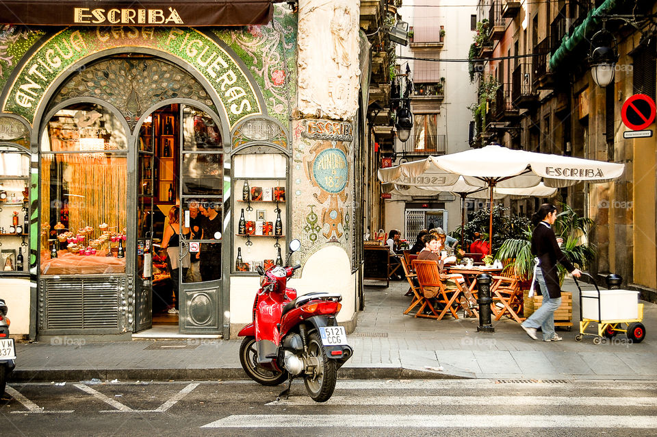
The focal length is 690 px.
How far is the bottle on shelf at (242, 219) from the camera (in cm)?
989.8
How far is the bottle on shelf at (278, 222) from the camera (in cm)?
984.4
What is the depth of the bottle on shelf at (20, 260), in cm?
998.4
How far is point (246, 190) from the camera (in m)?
9.883
